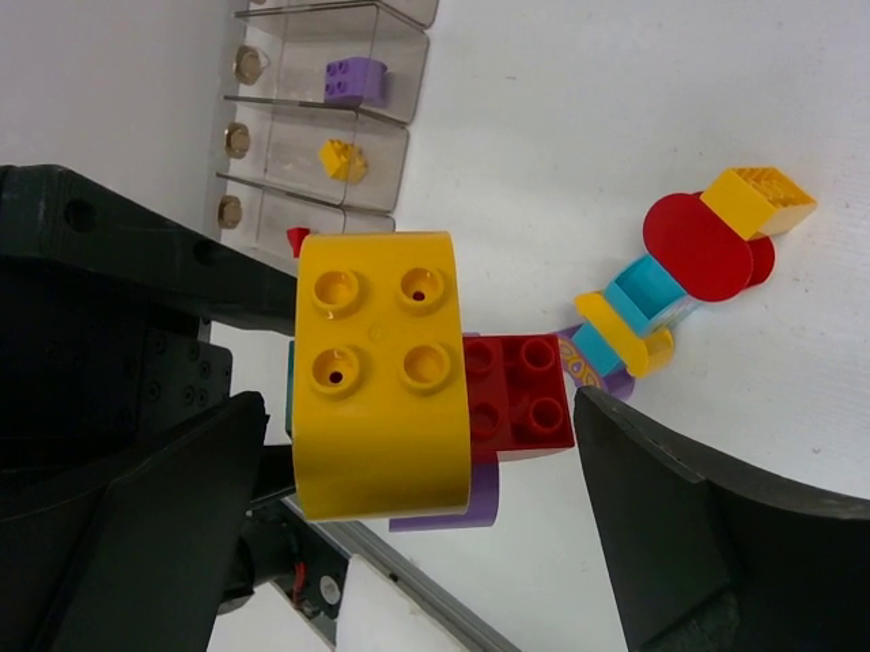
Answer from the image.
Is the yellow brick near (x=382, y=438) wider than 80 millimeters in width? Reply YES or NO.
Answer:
NO.
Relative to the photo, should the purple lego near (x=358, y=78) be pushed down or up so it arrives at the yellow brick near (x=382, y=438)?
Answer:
Down.
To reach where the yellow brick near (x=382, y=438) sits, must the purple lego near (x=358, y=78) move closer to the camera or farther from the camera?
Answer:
Closer.
